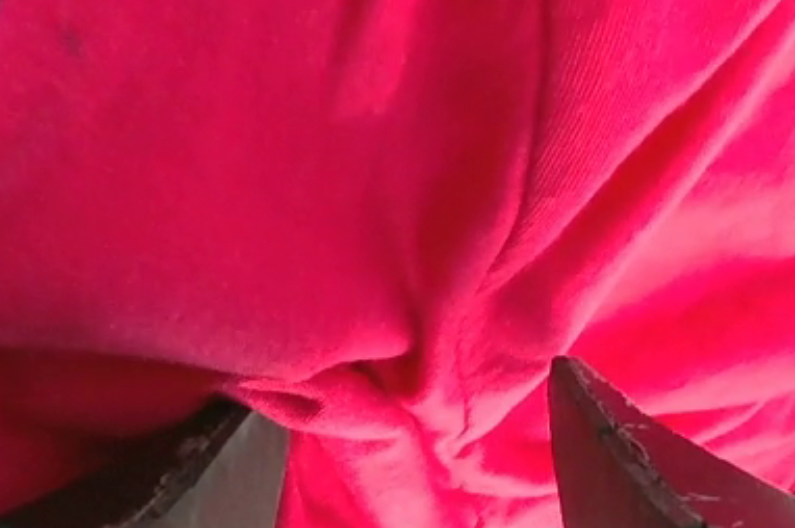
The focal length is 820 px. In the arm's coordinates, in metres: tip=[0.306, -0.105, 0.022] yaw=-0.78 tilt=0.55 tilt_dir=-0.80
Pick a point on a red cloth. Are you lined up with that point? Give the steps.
Red cloth: pixel (388, 84)
Spot straight below the gripper: (415, 358)
Offset right in the image ~ 0.001 m
Offset up in the image ~ 0.059 m
Image right, in the arm's axes = (cos(yaw), sin(yaw)) = (cos(-0.78), sin(-0.78)) = (0.711, -0.703)
Image up, in the arm's axes = (-sin(yaw), cos(yaw)) = (0.703, 0.711)
Move = offset right * image right + offset up * image up = 0.001 * (0.711, -0.703) + 0.059 * (0.703, 0.711) = (0.042, 0.041) m
Target = tip + move = (0.306, -0.105) + (0.042, 0.041) = (0.348, -0.064) m
Length of the move = sqrt(0.042**2 + 0.041**2) = 0.059 m
Lined up (within 0.02 m)? 0.059 >= 0.02, so no
